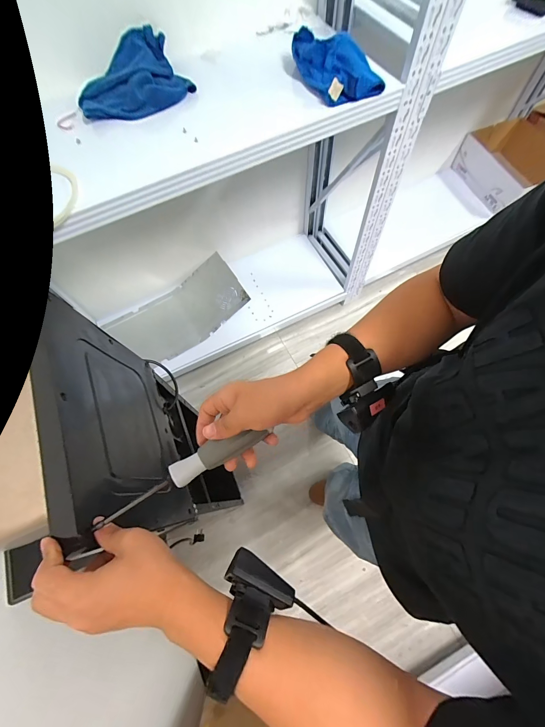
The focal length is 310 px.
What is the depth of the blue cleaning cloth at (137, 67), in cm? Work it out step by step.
Endpoints: (81, 112), (167, 58)
Actual size ≈ 23.2 cm
Size in pixels = sqrt((167 - 81)^2 + (112 - 58)^2) = 102 px
Depth = focal length * actual size / size in pixels = 310 * 23.2 / 102 = 70.5 cm
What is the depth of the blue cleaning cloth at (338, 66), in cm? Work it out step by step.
Endpoints: (303, 26), (357, 101)
Actual size ≈ 20.9 cm
Size in pixels = sqrt((357 - 303)^2 + (101 - 26)^2) = 92 px
Depth = focal length * actual size / size in pixels = 310 * 20.9 / 92 = 70.4 cm
